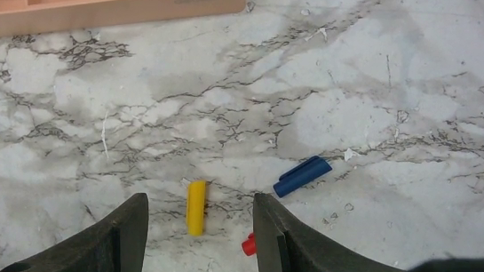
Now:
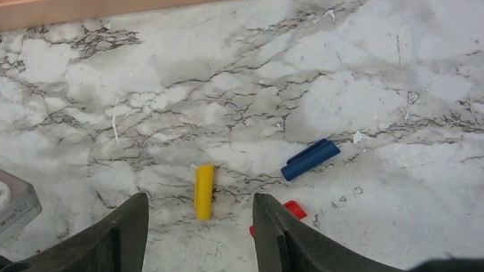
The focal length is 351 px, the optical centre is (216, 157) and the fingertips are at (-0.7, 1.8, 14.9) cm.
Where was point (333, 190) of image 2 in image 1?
[324, 206]
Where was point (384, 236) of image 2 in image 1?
[374, 251]
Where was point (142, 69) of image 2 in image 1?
[133, 82]
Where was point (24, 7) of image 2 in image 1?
[10, 16]
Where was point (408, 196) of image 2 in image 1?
[397, 213]
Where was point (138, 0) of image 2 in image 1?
[129, 12]
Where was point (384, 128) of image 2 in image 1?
[374, 146]
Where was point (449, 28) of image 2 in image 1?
[437, 50]
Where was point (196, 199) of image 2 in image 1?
[188, 214]
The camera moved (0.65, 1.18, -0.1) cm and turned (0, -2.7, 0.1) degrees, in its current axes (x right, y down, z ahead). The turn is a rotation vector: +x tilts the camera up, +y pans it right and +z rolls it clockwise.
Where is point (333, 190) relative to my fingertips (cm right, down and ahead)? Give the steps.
Same point in image 1: (324, 206)
Lens distortion: small
Corrected for the turn = (324, 206) rotated by (0, 2.7, -0.1) degrees = (342, 207)
Disparity in y = 207 − 190 = 17 px
Pixels from centre = 207 − 157 = 50 px
Depth = (focal length × move down − pixels from centre × move ahead) ÷ disparity = (351 × 1.18 − 50 × (-0.1)) ÷ 17 = (414.18 − (-5)) ÷ 17 = 419.18 ÷ 17 = 24.7 cm
Right of the camera = (x − centre x) × depth ÷ focal length = (333 − 216) × 24.7 ÷ 351 = 8.2 cm
Down from the camera = (y − centre y) × depth ÷ focal length = (190 − 157) × 24.7 ÷ 351 = 2.3 cm
Offset = (right, down, depth) − fingertips = (8.2, 2.3, 24.7) − (-0.7, 1.8, 14.9) = (8.9, 0.5, 9.8) cm
Between the fingers? no
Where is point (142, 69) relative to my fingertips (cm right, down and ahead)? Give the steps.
Same point in image 1: (133, 82)
Lens distortion: small
Corrected for the turn = (133, 82) rotated by (0, 2.7, -0.1) degrees = (150, 83)
Disparity in y = 83 − 69 = 14 px
Pixels from centre = 83 − 157 = -74 px
Depth = (focal length × move down − pixels from centre × move ahead) ÷ disparity = (351 × 1.18 − (-74) × (-0.1)) ÷ 14 = (414.18 − 7.4) ÷ 14 = 406.78 ÷ 14 = 29.1 cm
Right of the camera = (x − centre x) × depth ÷ focal length = (142 − 216) × 29.1 ÷ 351 = -6.1 cm
Down from the camera = (y − centre y) × depth ÷ focal length = (69 − 157) × 29.1 ÷ 351 = -7.3 cm
Offset = (right, down, depth) − fingertips = (-6.1, -7.3, 29.1) − (-0.7, 1.8, 14.9) = (-5.4, -9.1, 14.2) cm
Between the fingers? no
